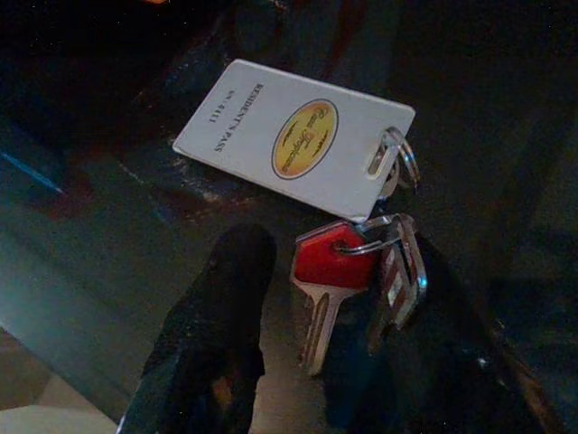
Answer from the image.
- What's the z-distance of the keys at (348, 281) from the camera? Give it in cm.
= 9.6
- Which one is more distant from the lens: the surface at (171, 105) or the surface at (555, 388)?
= surface at (171, 105)
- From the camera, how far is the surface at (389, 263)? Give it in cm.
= 8.4
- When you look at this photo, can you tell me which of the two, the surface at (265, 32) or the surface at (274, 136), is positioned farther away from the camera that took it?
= surface at (265, 32)
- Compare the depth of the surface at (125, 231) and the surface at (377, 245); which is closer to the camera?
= surface at (377, 245)
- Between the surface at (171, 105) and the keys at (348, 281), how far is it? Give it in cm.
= 12.0
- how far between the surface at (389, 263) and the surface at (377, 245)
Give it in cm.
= 0.6
